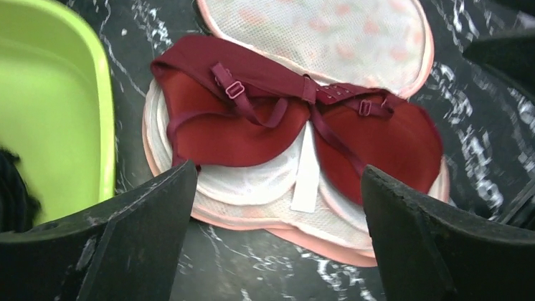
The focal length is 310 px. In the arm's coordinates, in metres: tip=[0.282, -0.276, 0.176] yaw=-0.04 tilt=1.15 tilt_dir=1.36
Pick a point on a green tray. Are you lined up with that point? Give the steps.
Green tray: at (48, 121)
Spot straight below the gripper: (224, 188)
Error right in the image ~ -0.149 m
Error up in the image ~ 0.054 m
Image right, in the arm's axes = (cos(yaw), sin(yaw)) = (cos(-0.04), sin(-0.04)) = (0.999, -0.040)
Image up, in the arm's axes = (-sin(yaw), cos(yaw)) = (0.040, 0.999)
Move = error right * image right + error up * image up = -0.149 * (0.999, -0.040) + 0.054 * (0.040, 0.999) = (-0.147, 0.060) m
New position = tip + move = (0.282, -0.276) + (-0.147, 0.060) = (0.135, -0.216) m
Distance to move = sqrt((-0.147)**2 + 0.060**2) = 0.159 m
Lined up (within 0.02 m)? 0.159 >= 0.02, so no
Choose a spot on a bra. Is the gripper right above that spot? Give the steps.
Bra: at (242, 103)
Spot straight below the gripper: (224, 188)
Error right in the image ~ 0.008 m
Error up in the image ~ 0.072 m
Image right, in the arm's axes = (cos(yaw), sin(yaw)) = (cos(-0.04), sin(-0.04)) = (0.999, -0.040)
Image up, in the arm's axes = (-sin(yaw), cos(yaw)) = (0.040, 0.999)
Move = error right * image right + error up * image up = 0.008 * (0.999, -0.040) + 0.072 * (0.040, 0.999) = (0.011, 0.072) m
New position = tip + move = (0.282, -0.276) + (0.011, 0.072) = (0.293, -0.204) m
Distance to move = sqrt(0.011**2 + 0.072**2) = 0.073 m
Lined up (within 0.02 m)? 0.073 >= 0.02, so no
